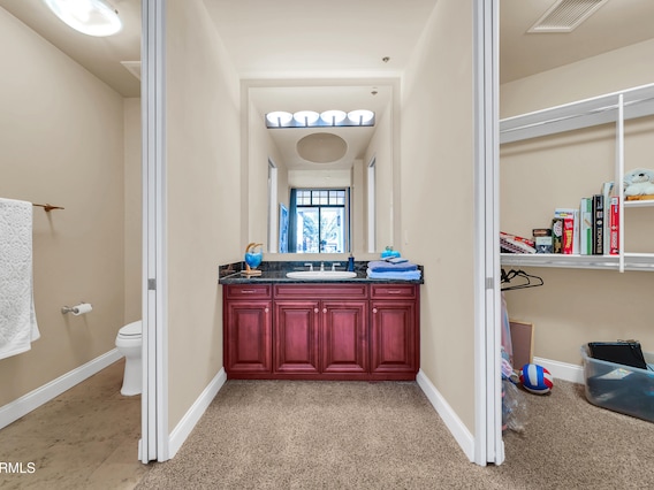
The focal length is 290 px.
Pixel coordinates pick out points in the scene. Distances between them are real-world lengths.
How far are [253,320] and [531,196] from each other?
2552 millimetres

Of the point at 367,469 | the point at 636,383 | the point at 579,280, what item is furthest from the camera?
the point at 579,280

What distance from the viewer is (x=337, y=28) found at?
7.09 feet

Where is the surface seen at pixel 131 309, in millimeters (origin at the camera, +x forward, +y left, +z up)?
(2949, 1990, -662)

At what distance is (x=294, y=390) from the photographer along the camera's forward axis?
2.22 m

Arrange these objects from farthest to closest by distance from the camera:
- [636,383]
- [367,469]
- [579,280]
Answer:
1. [579,280]
2. [636,383]
3. [367,469]

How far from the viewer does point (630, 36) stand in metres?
2.12

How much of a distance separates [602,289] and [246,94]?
3445 mm

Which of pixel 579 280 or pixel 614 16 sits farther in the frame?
pixel 579 280

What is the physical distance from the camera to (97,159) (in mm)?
2616

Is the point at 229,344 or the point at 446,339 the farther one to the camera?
the point at 229,344

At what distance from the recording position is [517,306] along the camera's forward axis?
8.41ft

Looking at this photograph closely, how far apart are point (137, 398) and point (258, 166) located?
216 cm

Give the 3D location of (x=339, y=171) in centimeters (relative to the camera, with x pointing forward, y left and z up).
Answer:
(288, -12, 72)

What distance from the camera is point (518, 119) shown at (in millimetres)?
2269

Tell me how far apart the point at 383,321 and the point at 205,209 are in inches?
62.7

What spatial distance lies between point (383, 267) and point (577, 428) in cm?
150

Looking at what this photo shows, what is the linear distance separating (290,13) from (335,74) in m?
0.78

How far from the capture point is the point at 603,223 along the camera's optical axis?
2.00 metres

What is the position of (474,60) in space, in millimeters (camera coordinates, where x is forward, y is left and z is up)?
(1496, -747, 936)

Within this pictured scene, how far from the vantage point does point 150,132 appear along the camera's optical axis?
1485 mm

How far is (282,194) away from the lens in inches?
113
